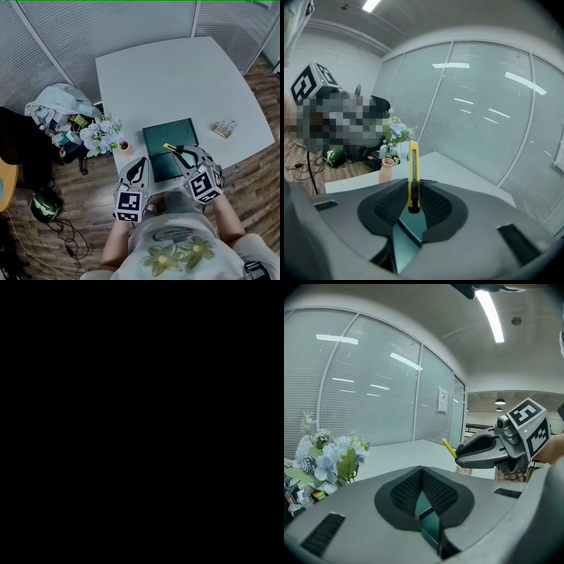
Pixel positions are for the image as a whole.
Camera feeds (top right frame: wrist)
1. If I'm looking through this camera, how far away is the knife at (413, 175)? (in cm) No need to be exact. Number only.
11
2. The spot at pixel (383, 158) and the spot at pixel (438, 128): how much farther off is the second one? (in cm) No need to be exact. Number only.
36
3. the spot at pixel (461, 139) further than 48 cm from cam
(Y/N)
Y
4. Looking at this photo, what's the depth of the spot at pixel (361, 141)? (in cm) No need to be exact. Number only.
11
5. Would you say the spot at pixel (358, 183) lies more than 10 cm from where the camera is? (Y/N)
Y
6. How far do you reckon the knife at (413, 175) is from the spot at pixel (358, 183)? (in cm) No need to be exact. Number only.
34
